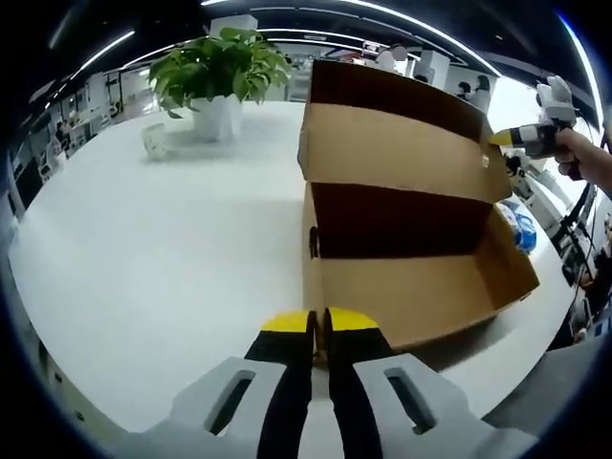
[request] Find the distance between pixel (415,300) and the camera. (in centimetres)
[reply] The camera is 20.0 centimetres from pixel (415,300).
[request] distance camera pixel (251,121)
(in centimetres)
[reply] Roughly 60.0 centimetres from the viewpoint.
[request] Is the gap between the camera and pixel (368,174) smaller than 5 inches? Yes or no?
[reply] no
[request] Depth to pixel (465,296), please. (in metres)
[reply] 0.201 metres, roughly.
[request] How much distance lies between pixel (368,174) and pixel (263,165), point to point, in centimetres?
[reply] I get 24.5 centimetres.
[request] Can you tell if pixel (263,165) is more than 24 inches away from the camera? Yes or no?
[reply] no
